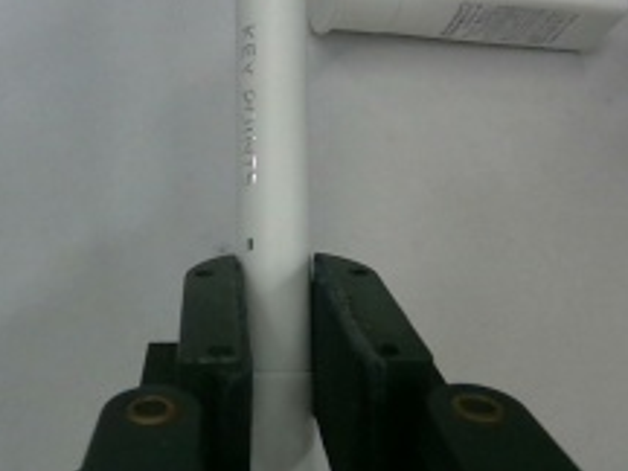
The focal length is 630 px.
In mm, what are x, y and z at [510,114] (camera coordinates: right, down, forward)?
(56, -35, 195)

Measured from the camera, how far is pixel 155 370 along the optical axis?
81 millimetres

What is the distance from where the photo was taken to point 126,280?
0.14 m

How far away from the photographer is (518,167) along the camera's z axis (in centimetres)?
18.8

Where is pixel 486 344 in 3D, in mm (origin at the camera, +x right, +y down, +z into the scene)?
(42, 27, 162)

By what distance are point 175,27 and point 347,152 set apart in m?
0.06

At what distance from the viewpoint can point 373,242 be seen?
0.539 ft

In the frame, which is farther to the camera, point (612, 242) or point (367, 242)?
point (612, 242)

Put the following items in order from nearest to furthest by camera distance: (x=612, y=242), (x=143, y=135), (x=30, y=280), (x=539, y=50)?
(x=30, y=280) < (x=143, y=135) < (x=612, y=242) < (x=539, y=50)

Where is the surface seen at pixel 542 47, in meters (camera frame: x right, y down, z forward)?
(0.069, -0.058, 0.209)

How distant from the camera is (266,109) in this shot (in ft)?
0.29

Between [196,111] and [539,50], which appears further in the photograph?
[539,50]

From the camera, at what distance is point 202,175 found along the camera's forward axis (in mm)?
158

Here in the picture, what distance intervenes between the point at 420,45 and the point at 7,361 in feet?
0.47

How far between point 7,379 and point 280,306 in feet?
0.24

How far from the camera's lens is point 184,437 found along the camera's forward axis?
62mm

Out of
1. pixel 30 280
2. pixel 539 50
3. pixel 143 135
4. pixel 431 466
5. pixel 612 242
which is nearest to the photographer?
pixel 431 466

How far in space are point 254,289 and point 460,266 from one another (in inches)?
3.66

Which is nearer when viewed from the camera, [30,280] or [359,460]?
[359,460]

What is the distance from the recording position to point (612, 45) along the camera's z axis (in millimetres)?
219

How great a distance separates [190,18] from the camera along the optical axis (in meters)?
0.18

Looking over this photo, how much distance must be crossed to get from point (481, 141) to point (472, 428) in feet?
0.43

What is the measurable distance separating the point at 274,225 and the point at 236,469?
3.2 cm
